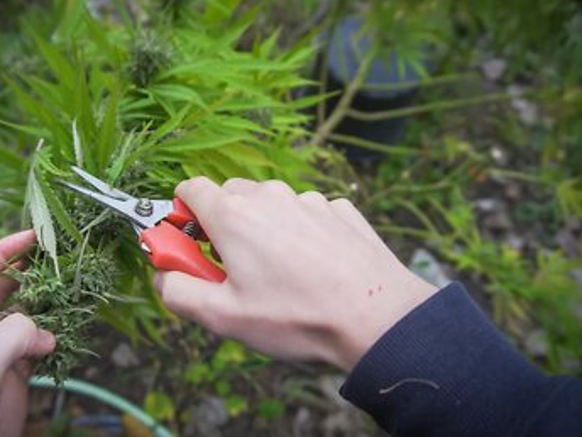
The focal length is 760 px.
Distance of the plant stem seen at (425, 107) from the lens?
around 1138 millimeters
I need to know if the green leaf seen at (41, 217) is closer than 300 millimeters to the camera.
no
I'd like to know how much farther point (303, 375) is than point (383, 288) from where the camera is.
around 561 millimeters
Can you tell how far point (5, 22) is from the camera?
around 1487 millimeters
